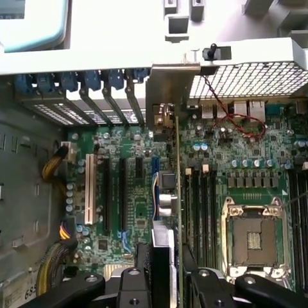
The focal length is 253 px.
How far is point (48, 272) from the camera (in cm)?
23.6
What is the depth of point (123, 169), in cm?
31.6
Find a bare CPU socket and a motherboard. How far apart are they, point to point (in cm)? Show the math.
Bare CPU socket: pixel (252, 240), depth ≈ 29.8 cm
Motherboard: pixel (259, 160), depth ≈ 30.6 cm
Offset across the image ≈ 9.6 cm
Depth offset = 30.6 - 29.8 = 0.8 cm
Straight-line distance = √(offset across the image² + depth offset²) = √(9.6² + 0.8²) = 9.6 cm
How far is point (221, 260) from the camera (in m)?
0.297
